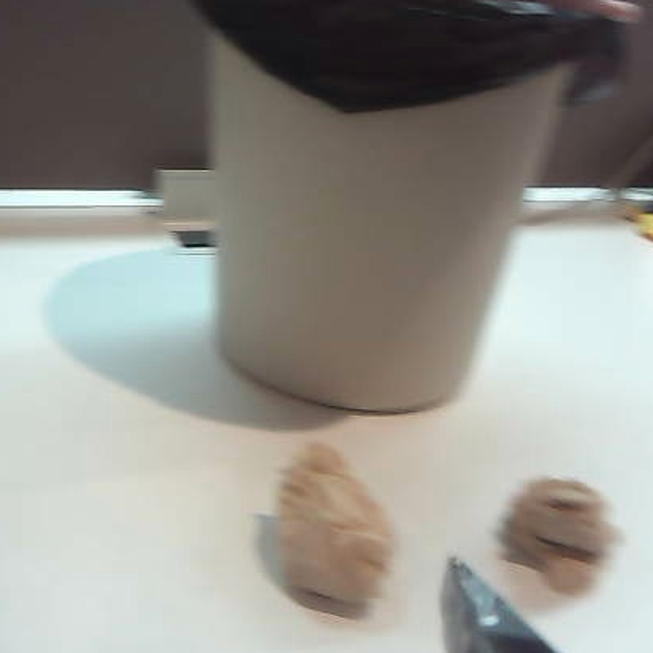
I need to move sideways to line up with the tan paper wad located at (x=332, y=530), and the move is fifty-three millimetres right.
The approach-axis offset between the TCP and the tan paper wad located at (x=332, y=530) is one hundred sixty-six millimetres.
